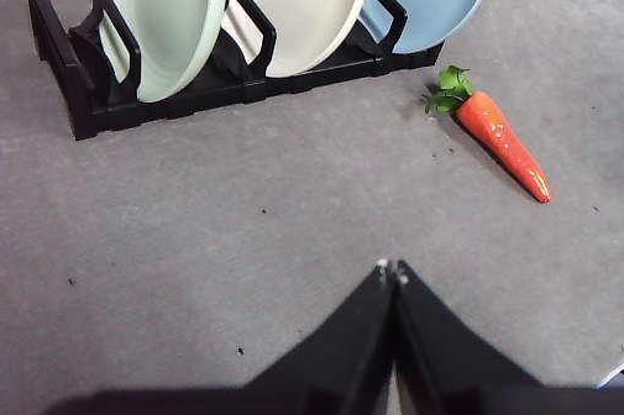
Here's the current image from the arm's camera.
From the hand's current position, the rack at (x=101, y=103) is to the left.
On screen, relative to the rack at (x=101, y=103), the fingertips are lower.
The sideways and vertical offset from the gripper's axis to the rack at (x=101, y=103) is 0.240 m left and 0.043 m down.
